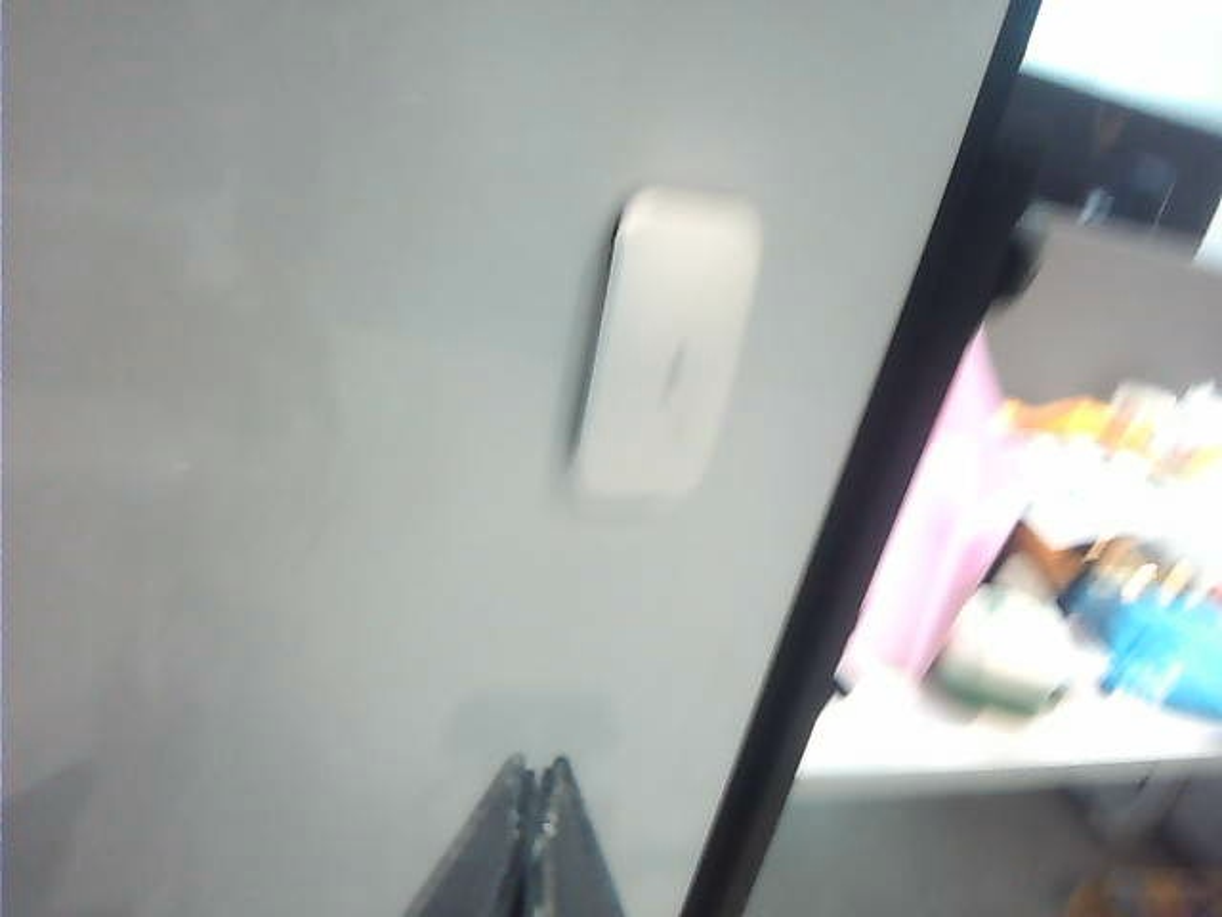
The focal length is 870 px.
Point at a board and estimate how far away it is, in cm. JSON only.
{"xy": [289, 480], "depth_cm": 38.4}
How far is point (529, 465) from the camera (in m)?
0.421
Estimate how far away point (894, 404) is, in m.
0.443
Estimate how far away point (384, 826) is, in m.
0.500
